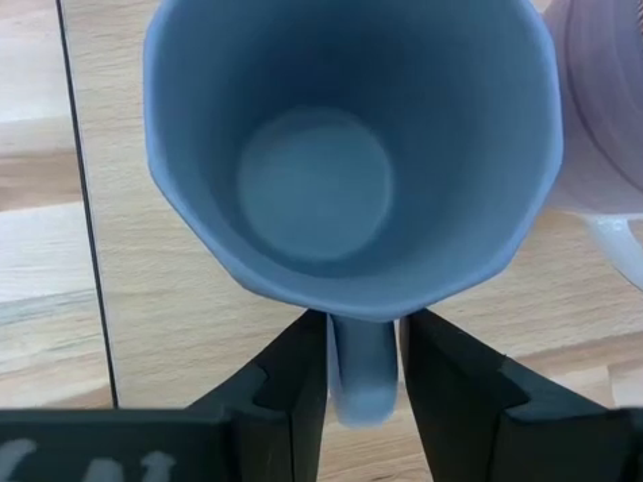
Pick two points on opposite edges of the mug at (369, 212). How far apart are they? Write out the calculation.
Real size ≈ 7.3 cm
Edges: (178, 212), (536, 212)
Size in the image = 536 − 178 = 358 px
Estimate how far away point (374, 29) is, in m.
0.12
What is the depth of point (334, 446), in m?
0.22
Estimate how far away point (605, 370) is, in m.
0.24
